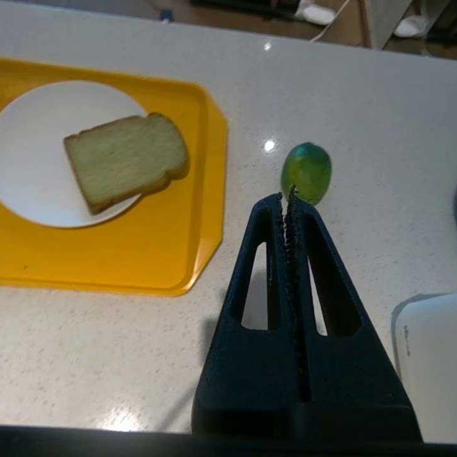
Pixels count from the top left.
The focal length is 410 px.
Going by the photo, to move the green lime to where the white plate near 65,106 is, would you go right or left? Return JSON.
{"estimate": "left"}
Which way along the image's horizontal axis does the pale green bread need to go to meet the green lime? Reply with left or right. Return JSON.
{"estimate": "right"}
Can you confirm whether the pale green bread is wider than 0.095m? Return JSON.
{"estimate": true}
